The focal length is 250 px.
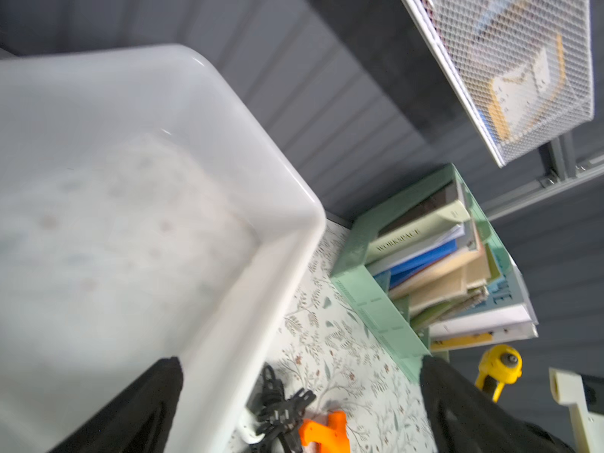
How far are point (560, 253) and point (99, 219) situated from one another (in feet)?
3.01

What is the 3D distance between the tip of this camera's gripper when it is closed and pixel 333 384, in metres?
0.41

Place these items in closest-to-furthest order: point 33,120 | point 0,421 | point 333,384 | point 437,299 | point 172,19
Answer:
point 0,421, point 33,120, point 172,19, point 333,384, point 437,299

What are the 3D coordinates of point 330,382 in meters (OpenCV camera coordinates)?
(0.048, 0.252, 0.439)

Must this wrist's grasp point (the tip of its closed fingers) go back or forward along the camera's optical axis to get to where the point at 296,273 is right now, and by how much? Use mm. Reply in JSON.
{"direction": "forward", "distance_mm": 216}

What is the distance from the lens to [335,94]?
0.42 m

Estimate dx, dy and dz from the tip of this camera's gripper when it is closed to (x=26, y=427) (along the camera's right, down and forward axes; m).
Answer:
(-0.222, 0.102, 0.106)

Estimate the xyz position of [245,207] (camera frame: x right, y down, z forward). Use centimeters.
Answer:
(-9.8, -3.1, 44.1)

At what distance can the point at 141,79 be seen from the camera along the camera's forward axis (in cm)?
29.9

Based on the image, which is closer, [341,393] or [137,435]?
[137,435]

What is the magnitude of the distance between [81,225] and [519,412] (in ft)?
2.97

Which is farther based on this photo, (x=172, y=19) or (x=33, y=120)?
(x=172, y=19)

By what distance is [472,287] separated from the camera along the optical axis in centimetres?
49.8

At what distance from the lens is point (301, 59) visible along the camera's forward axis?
37.1 cm

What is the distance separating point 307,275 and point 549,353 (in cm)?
58.1

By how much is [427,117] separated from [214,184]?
40.2 centimetres

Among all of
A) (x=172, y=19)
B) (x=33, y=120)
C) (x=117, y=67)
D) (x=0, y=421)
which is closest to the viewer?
(x=0, y=421)

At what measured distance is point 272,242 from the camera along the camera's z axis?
1.366 feet

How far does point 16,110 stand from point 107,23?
18.3cm

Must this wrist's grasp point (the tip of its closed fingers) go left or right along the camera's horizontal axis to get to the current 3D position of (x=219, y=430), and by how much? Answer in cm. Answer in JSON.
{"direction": "left", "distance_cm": 6.3}

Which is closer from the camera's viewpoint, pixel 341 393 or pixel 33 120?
pixel 33 120

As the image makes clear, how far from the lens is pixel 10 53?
1.043 ft

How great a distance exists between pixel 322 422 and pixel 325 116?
0.48 meters

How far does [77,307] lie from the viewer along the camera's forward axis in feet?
0.82

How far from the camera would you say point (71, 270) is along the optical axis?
0.853 ft

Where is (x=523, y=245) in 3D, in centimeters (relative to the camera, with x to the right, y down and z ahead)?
(57.6, 4.6, 67.5)

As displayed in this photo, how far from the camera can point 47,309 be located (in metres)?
0.24
